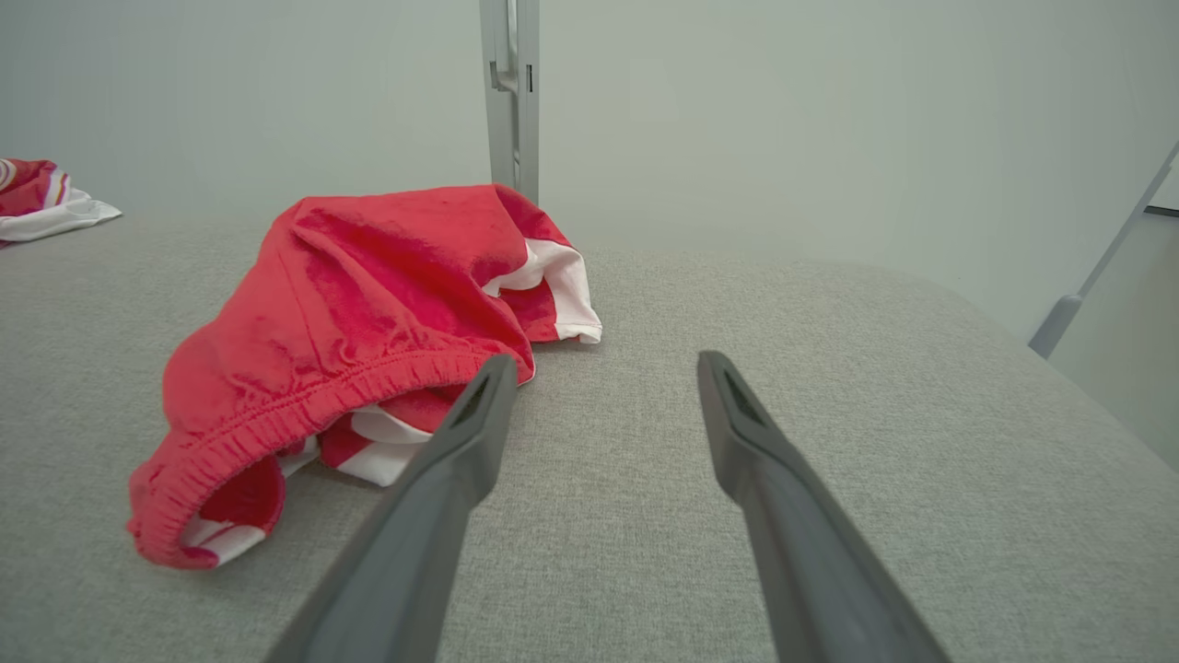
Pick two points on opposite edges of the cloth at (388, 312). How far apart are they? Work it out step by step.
Real size ≈ 23.5 cm
Endpoints: (129, 490), (538, 210)
Size in the image = √((538 − 129)² + (490 − 210)²) = 496 px
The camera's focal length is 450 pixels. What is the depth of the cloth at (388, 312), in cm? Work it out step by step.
Distance from the camera = focal length × real size / size in the image = 450 × 23.5 / 496 = 21.3 cm
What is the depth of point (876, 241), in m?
0.748
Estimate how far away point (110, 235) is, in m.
0.418
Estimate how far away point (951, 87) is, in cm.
61.9
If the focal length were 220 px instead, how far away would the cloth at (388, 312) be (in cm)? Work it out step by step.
Distance from the camera = focal length × real size / size in the image = 220 × 23.5 / 496 = 10.4 cm
